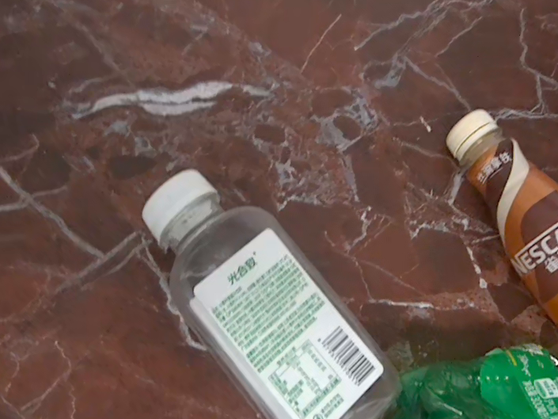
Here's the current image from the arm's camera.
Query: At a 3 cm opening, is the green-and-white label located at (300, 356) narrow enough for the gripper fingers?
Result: No.
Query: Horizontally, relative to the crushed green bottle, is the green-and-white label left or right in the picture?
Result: Left.
